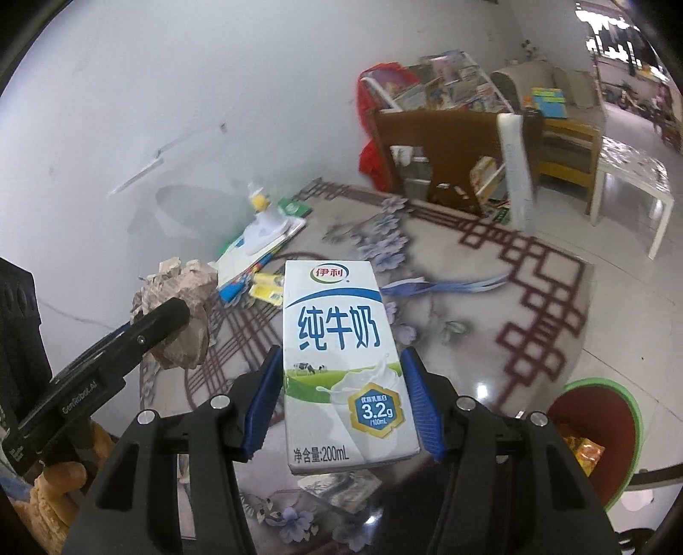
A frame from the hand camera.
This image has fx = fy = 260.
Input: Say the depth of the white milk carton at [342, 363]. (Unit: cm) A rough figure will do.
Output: 10
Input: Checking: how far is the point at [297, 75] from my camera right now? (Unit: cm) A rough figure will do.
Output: 69
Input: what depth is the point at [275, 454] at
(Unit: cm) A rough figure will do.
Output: 31
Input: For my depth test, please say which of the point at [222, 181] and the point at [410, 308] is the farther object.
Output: point at [222, 181]
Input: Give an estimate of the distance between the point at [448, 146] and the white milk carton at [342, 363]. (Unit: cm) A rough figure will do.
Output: 50
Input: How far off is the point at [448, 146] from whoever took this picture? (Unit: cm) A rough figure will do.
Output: 44
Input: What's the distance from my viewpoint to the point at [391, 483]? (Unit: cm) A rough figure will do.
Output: 23
